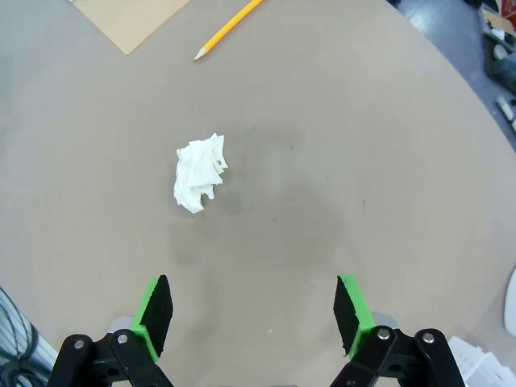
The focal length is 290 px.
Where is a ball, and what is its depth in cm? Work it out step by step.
Pixel: (199, 172)
Endpoints: (197, 212), (204, 139)
Apparent span = √((204 - 197)² + (212 - 139)²) = 73 px
True span ≈ 6.4 cm
Depth = focal length × true span / apparent span = 290 × 6.4 / 73 = 25.4 cm
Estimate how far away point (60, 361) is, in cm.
7.2
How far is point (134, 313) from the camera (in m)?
0.279
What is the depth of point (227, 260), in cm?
27.6
